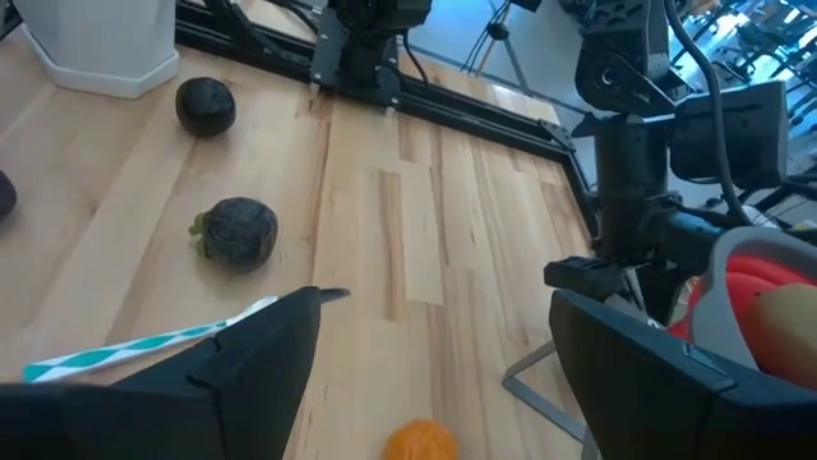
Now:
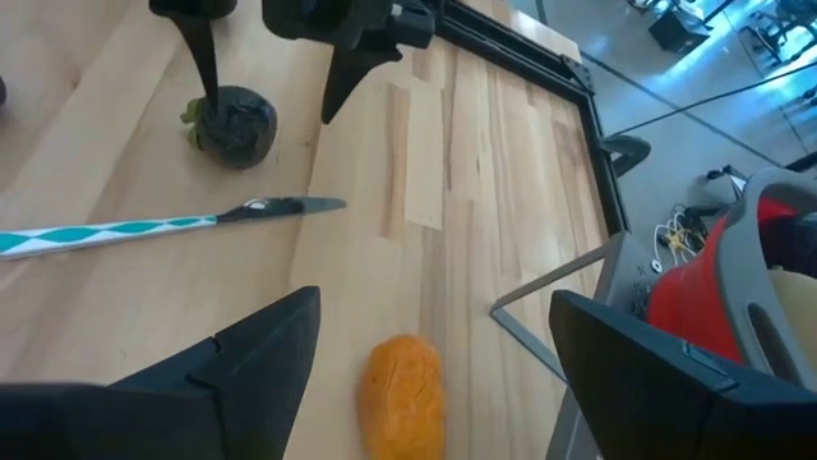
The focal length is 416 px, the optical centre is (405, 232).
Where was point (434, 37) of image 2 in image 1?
[418, 120]
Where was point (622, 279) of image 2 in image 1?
hidden
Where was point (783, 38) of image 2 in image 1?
[751, 67]
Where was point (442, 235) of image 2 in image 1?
[445, 310]
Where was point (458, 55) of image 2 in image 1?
[442, 133]
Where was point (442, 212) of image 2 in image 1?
[442, 287]
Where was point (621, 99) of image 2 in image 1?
hidden
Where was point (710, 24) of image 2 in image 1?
[679, 64]
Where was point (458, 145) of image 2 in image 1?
[451, 218]
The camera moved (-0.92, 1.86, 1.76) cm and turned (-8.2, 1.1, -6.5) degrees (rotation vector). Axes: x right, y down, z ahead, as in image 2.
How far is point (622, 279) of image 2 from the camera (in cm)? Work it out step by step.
Same point in image 1: hidden, so can't triangulate
Depth ~ 25.1 cm
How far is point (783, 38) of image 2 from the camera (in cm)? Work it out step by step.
Same point in image 1: (751, 67)
Lens distortion: small
Corrected for the turn = (751, 67) rotated by (8.2, -1.1, 6.5) degrees = (779, 40)
Disparity in x = 779 - 783 = -4 px, too small to triangulate
Depth ~ 421.2 cm
